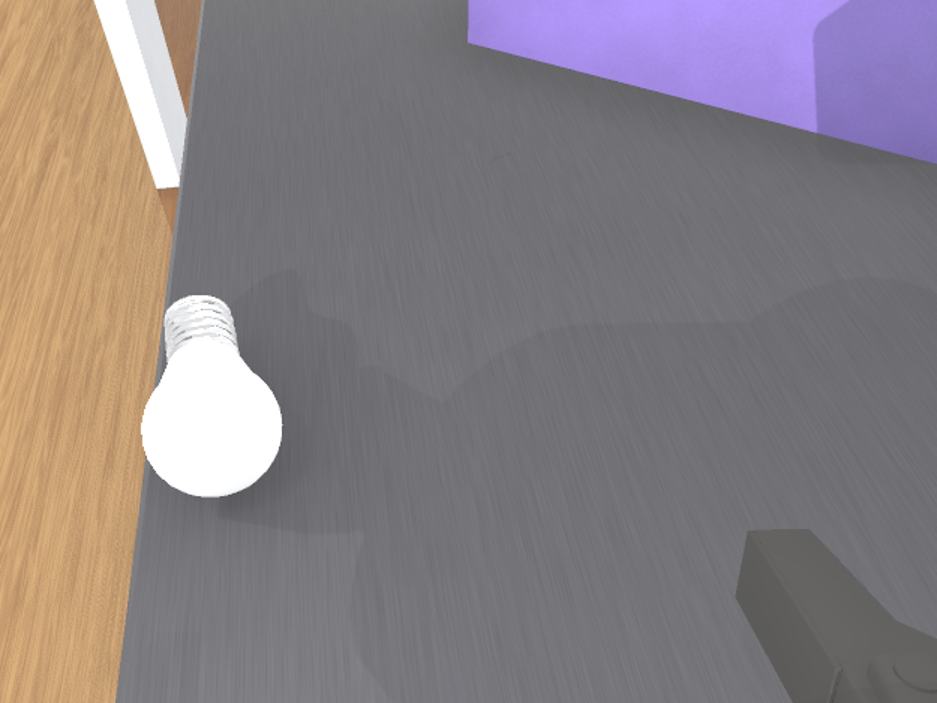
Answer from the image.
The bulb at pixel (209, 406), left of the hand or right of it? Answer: Left
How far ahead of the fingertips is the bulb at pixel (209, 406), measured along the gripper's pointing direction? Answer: 5.5 centimetres
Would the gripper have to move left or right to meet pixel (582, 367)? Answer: Right
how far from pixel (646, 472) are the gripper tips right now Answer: 9.5 centimetres
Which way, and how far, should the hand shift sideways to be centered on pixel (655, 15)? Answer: 9.2 centimetres right
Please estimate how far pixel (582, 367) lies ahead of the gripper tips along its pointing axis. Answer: 9.7 centimetres
